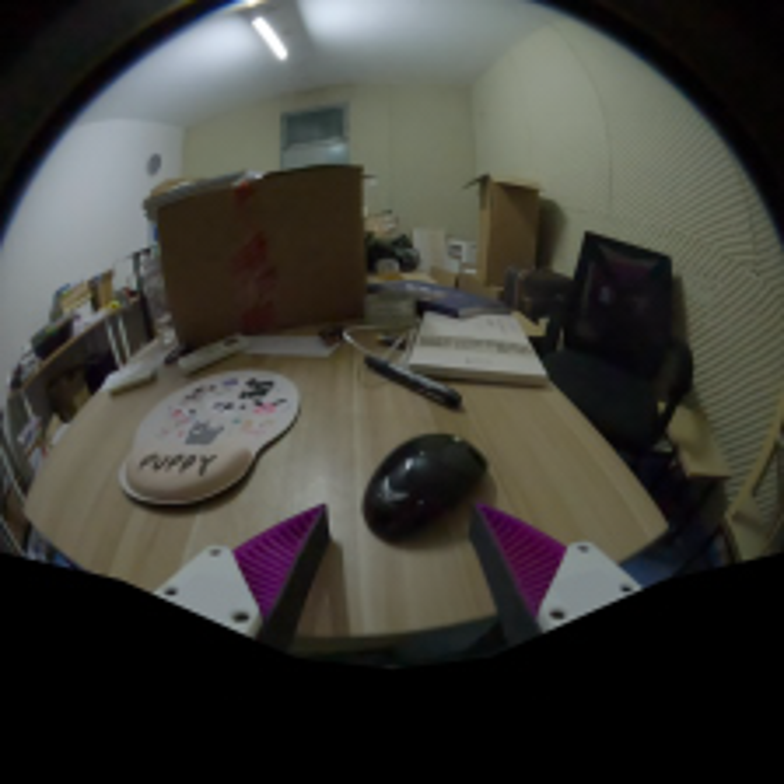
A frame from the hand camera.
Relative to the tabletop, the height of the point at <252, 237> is 19.5 centimeters.
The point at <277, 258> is 14.4 centimeters above the tabletop.
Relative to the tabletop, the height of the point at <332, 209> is 22.5 centimeters.
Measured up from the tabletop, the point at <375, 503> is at 2.0 centimeters.
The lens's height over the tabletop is 18.5 centimeters.
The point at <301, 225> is 20.2 centimeters above the tabletop.
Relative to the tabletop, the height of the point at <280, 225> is 20.9 centimeters.
